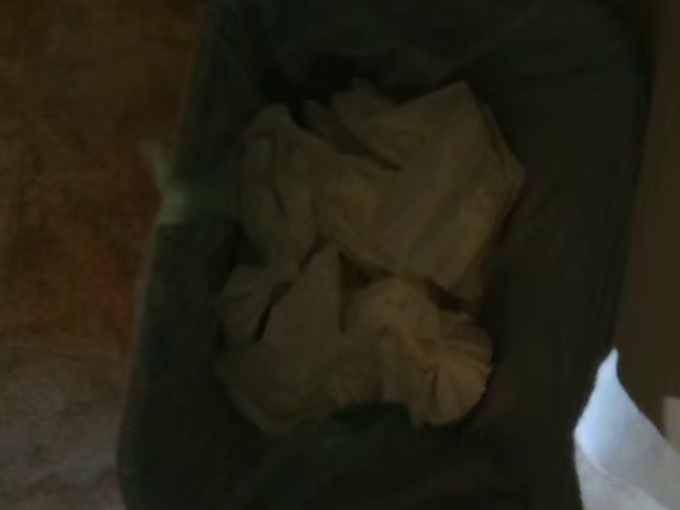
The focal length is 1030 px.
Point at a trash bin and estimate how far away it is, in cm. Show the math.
Pixel: (361, 500)
Endpoints: (151, 240), (613, 315)
Span in the image = √((613 − 151)² + (315 − 240)²) = 468 px
True span ≈ 26.5 cm
Distance from the camera = focal length × true span / span in the image = 1030 × 26.5 / 468 = 58.3 cm
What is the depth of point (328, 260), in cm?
78.5
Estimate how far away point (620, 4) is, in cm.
67.1
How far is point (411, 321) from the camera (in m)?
0.774
